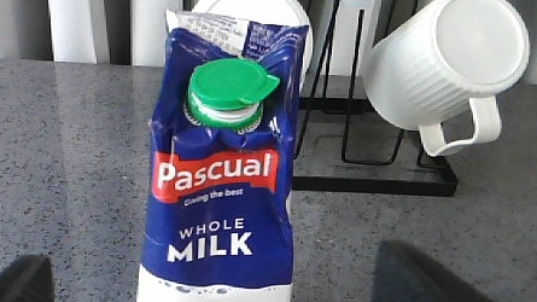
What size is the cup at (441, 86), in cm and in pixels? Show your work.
Actual size ≈ 11.3 cm
Edges: (394, 124), (523, 23)
Size in pixels = √((523 - 394)² + (124 - 23)²) = 164 px
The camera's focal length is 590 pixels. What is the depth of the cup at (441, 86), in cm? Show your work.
Depth = focal length × actual size / size in pixels = 590 × 11.3 / 164 = 40.7 cm
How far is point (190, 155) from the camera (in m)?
0.22
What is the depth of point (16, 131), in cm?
51.5
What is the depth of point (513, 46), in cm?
38.9
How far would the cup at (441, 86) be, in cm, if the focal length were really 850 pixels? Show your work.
Depth = focal length × actual size / size in pixels = 850 × 11.3 / 164 = 58.6 cm
